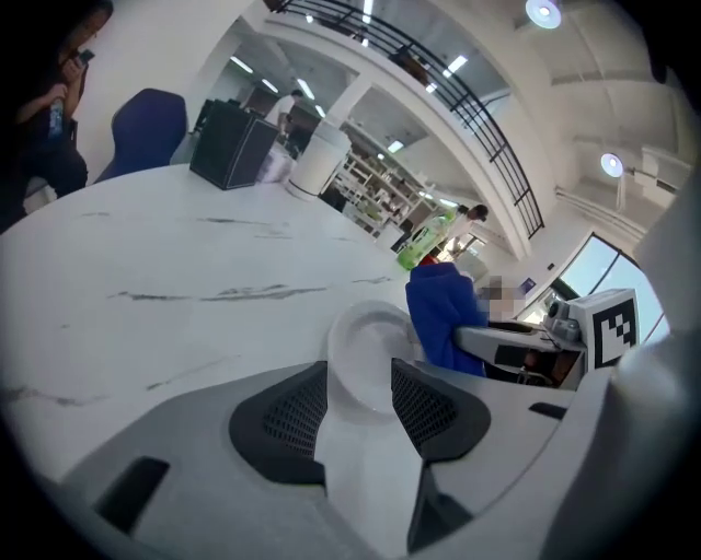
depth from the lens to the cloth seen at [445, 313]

Somewhere near 176 mm.

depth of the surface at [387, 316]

Somewhere near 210 mm.

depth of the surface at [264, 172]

Somewhere near 275 mm.

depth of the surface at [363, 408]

Somewhere near 109 mm.

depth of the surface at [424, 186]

Somewhere near 2691 mm.

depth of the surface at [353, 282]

Somewhere near 248 mm.

